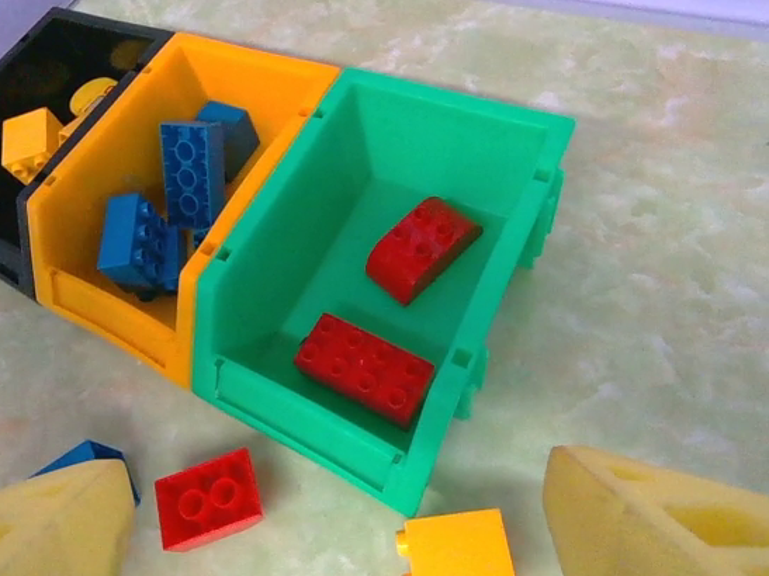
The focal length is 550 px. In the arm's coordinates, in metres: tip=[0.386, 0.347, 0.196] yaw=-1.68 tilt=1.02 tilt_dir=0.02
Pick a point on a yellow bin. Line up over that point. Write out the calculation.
Yellow bin: pixel (117, 159)
Going straight down, the gripper lands at: (418, 554)
Offset right in the image ~ -0.151 m
Offset up in the image ~ 0.209 m
Image right, in the arm's axes = (cos(yaw), sin(yaw)) = (cos(-1.68), sin(-1.68)) = (-0.109, -0.994)
Image up, in the arm's axes = (-sin(yaw), cos(yaw)) = (0.994, -0.109)
Move = offset right * image right + offset up * image up = -0.151 * (-0.109, -0.994) + 0.209 * (0.994, -0.109) = (0.224, 0.127) m
New position = tip + move = (0.386, 0.347) + (0.224, 0.127) = (0.610, 0.474) m
Distance to move = sqrt(0.224**2 + 0.127**2) = 0.257 m
Lined up before the move (within 0.02 m)? 0.257 >= 0.02, so no
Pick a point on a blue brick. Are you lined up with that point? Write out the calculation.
Blue brick: pixel (191, 145)
Going straight down, the gripper lands at: (418, 554)
Offset right in the image ~ -0.107 m
Offset up in the image ~ 0.216 m
Image right, in the arm's axes = (cos(yaw), sin(yaw)) = (cos(-1.68), sin(-1.68)) = (-0.109, -0.994)
Image up, in the arm's axes = (-sin(yaw), cos(yaw)) = (0.994, -0.109)
Move = offset right * image right + offset up * image up = -0.107 * (-0.109, -0.994) + 0.216 * (0.994, -0.109) = (0.226, 0.083) m
New position = tip + move = (0.386, 0.347) + (0.226, 0.083) = (0.612, 0.430) m
Distance to move = sqrt(0.226**2 + 0.083**2) = 0.241 m
Lined up (within 0.02 m)? 0.241 >= 0.02, so no
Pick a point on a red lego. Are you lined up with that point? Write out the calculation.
Red lego: pixel (414, 253)
Going straight down, the gripper lands at: (418, 554)
Offset right in the image ~ 0.013 m
Offset up in the image ~ 0.140 m
Image right, in the arm's axes = (cos(yaw), sin(yaw)) = (cos(-1.68), sin(-1.68)) = (-0.109, -0.994)
Image up, in the arm's axes = (-sin(yaw), cos(yaw)) = (0.994, -0.109)
Move = offset right * image right + offset up * image up = 0.013 * (-0.109, -0.994) + 0.140 * (0.994, -0.109) = (0.138, -0.028) m
New position = tip + move = (0.386, 0.347) + (0.138, -0.028) = (0.524, 0.319) m
Distance to move = sqrt(0.138**2 + (-0.028)**2) = 0.141 m
Lined up (within 0.02 m)? 0.141 >= 0.02, so no
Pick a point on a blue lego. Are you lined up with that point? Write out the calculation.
Blue lego: pixel (242, 141)
Going straight down, the gripper lands at: (418, 554)
Offset right in the image ~ -0.091 m
Offset up in the image ~ 0.248 m
Image right, in the arm's axes = (cos(yaw), sin(yaw)) = (cos(-1.68), sin(-1.68)) = (-0.109, -0.994)
Image up, in the arm's axes = (-sin(yaw), cos(yaw)) = (0.994, -0.109)
Move = offset right * image right + offset up * image up = -0.091 * (-0.109, -0.994) + 0.248 * (0.994, -0.109) = (0.256, 0.063) m
New position = tip + move = (0.386, 0.347) + (0.256, 0.063) = (0.642, 0.410) m
Distance to move = sqrt(0.256**2 + 0.063**2) = 0.264 m
Lined up (within 0.02 m)? 0.264 >= 0.02, so no
